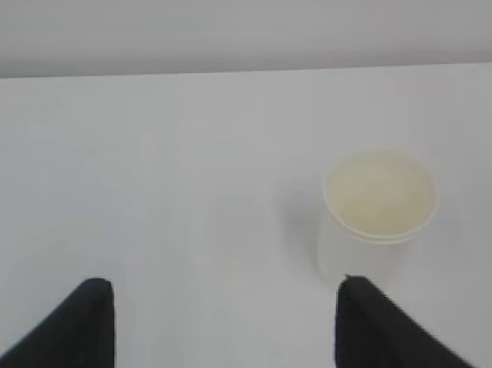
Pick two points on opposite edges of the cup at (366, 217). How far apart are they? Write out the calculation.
Real size ~ 6.4 cm
Opposite edges: (320, 217), (430, 219)
Apparent size = sqrt((430 - 320)**2 + (219 - 217)**2) = 110 px
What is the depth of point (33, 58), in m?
0.550
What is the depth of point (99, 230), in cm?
43.4
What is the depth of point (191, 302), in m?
0.394
